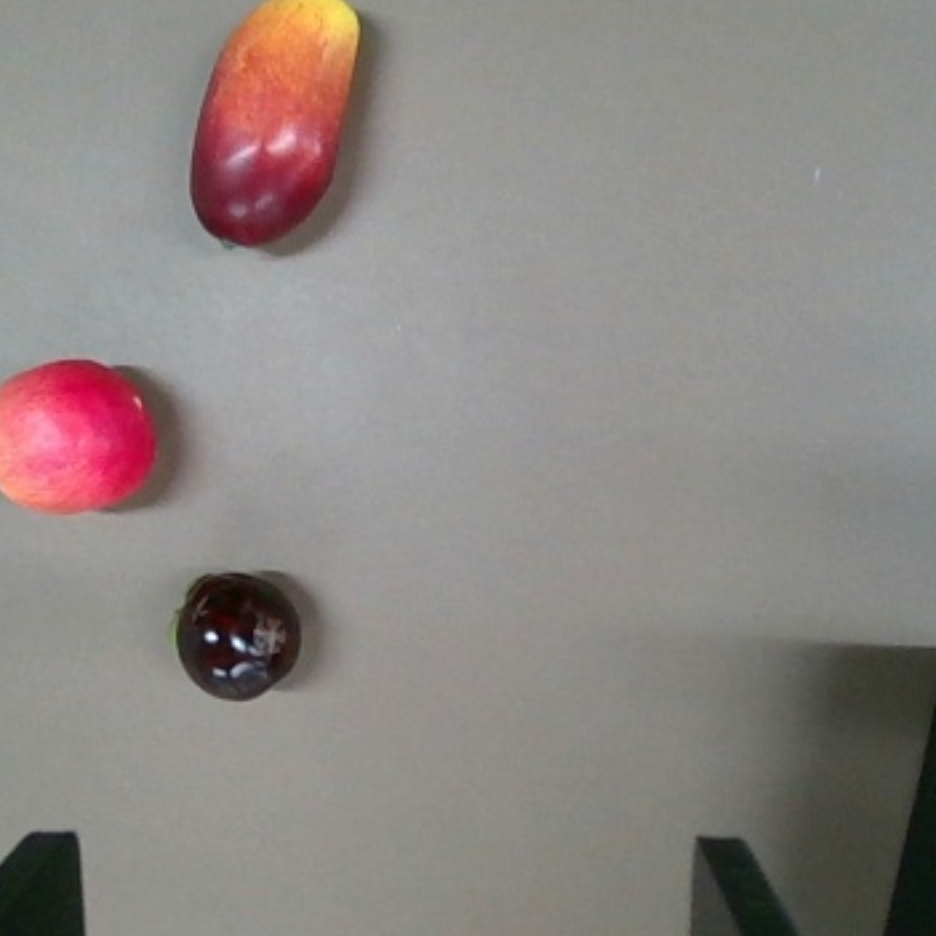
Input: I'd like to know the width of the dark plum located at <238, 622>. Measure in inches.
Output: 2.3
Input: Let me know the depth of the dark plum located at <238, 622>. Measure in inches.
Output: 19.3
